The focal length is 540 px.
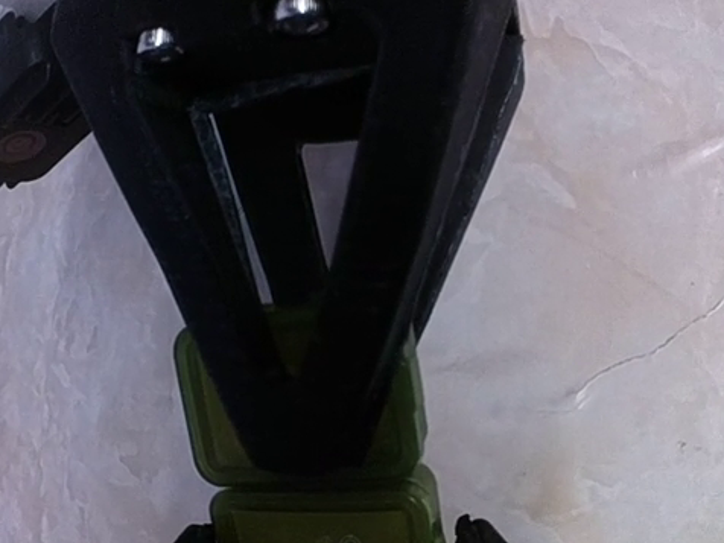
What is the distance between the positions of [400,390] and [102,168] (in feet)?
0.683

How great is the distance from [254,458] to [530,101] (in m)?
0.123

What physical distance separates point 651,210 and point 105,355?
203 mm

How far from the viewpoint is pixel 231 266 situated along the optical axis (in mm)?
75

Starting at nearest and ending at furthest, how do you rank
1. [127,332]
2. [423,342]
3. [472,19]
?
1. [472,19]
2. [423,342]
3. [127,332]

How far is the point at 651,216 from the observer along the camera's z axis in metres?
0.126

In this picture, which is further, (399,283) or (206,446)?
(206,446)

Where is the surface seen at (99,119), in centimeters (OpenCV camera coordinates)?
(-3.8, -2.2, 6.9)

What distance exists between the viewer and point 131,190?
72mm

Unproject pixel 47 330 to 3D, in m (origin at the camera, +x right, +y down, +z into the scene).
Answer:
(-0.150, 0.028, 0.225)

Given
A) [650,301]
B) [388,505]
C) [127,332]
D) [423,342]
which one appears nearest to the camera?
[388,505]

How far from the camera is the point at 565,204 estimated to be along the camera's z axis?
0.137 meters

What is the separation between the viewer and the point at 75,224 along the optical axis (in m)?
0.229

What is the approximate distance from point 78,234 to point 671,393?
0.793ft

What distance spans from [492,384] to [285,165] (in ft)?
0.259

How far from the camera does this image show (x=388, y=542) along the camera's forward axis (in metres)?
0.076

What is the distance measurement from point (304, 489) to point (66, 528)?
18.8cm

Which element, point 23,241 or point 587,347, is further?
point 23,241

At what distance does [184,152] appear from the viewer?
0.242ft

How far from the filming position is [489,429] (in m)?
0.134

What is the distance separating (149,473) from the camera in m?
0.181

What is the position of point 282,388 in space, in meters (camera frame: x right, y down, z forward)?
(-0.011, 0.016, 0.074)

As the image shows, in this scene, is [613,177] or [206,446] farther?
[613,177]
